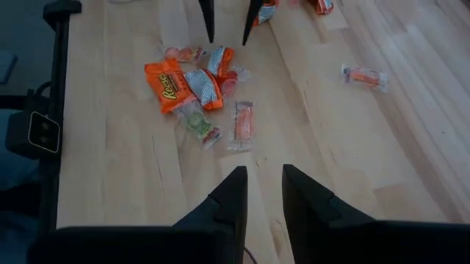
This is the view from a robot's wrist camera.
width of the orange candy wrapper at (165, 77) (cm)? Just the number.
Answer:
5
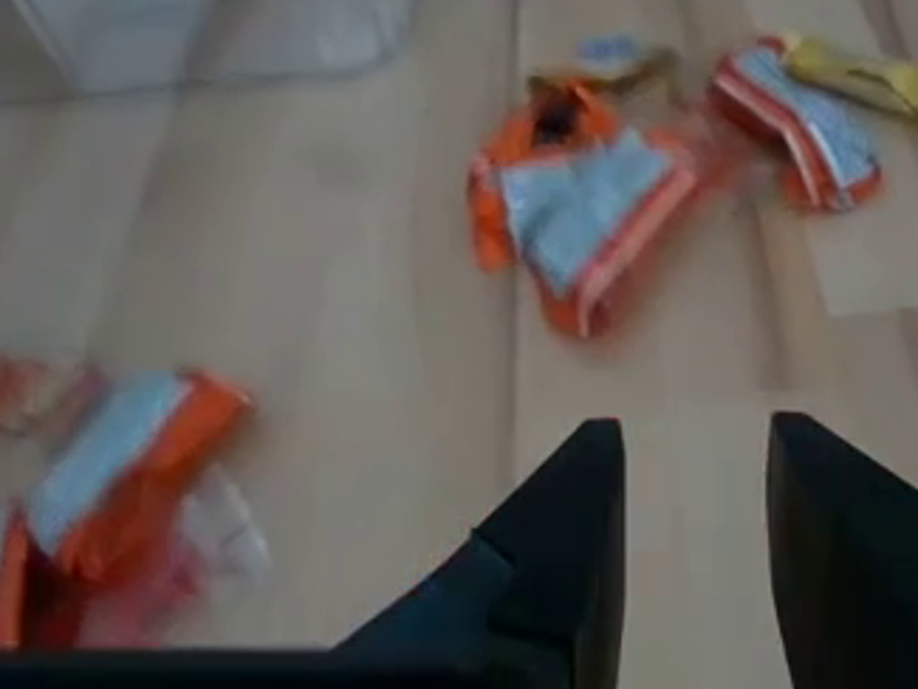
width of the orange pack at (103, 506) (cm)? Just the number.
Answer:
3
